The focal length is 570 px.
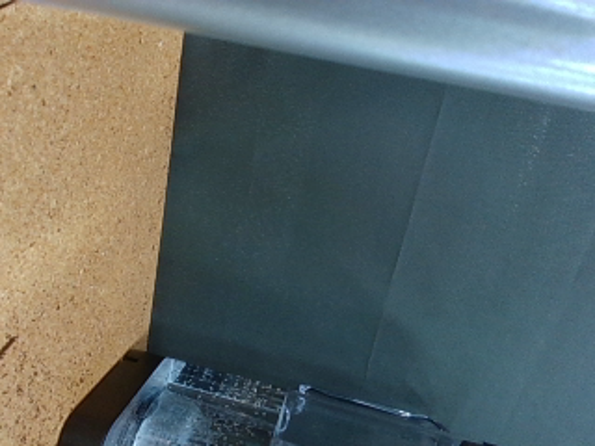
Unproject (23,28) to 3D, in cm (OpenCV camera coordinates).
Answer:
(-12.1, -8.2, 24.4)

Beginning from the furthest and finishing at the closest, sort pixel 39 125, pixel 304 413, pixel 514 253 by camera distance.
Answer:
1. pixel 304 413
2. pixel 514 253
3. pixel 39 125

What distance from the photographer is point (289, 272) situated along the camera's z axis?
45.9 cm

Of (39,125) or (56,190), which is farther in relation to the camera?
(56,190)

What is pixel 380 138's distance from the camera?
41.0cm

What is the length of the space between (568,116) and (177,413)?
13.65 inches

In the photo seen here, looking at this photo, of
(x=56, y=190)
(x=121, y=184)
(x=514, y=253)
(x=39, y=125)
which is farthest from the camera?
(x=514, y=253)

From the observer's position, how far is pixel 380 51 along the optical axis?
6.7 cm

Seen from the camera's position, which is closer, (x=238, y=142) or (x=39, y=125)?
(x=39, y=125)

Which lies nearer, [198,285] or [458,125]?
[458,125]

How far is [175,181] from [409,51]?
1.326 ft

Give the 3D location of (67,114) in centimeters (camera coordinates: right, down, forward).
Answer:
(-12.2, -5.5, 29.4)

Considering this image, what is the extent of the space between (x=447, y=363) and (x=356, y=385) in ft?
0.263

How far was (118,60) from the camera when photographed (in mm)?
332

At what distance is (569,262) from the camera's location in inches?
16.15

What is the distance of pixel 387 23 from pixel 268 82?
36.1 centimetres

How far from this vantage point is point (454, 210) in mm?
415

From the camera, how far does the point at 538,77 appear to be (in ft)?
0.221

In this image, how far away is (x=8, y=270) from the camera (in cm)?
27.3

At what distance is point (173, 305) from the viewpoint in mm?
492

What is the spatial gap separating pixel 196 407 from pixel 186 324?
8.2cm

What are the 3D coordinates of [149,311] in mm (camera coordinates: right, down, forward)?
(-134, 78, 489)

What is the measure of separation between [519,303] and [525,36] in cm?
39.6
